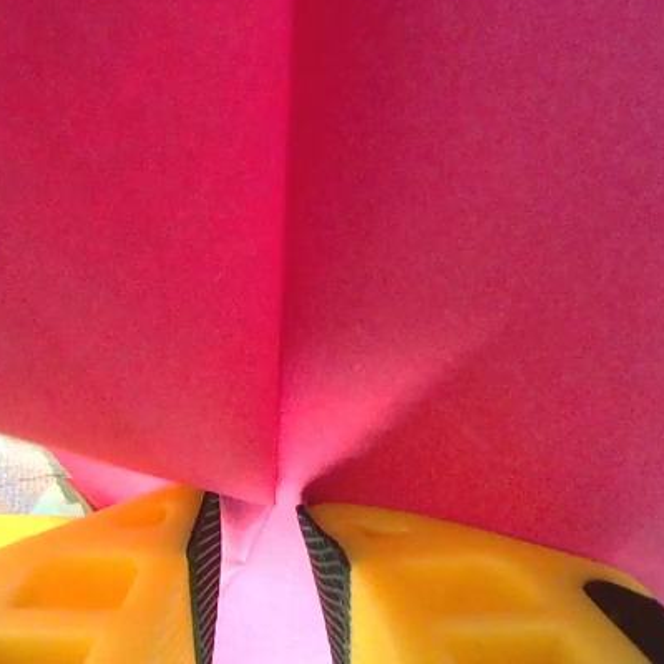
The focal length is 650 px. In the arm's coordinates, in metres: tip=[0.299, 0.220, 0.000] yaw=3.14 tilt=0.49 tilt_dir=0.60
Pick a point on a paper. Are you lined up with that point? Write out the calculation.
Paper: pixel (289, 150)
Spot straight below the gripper: (274, 513)
Error right in the picture: about 0.000 m
Error up in the picture: about 0.056 m
Picture right, in the arm's axes = (cos(yaw), sin(yaw)) = (cos(3.14), sin(3.14)) = (-1.000, 0.002)
Picture up, in the arm's axes = (-sin(yaw), cos(yaw)) = (-0.002, -1.000)
Move = error right * picture right + error up * picture up = 0.000 * (-1.000, 0.002) + 0.056 * (-0.002, -1.000) = (0.000, -0.056) m
Goal = tip + move = (0.299, 0.220) + (0.000, -0.056) = (0.299, 0.164) m
Distance to move = sqrt(0.000^2 + (-0.056)^2) = 0.056 m
Lined up (within 0.02 m)? 0.056 >= 0.02, so no
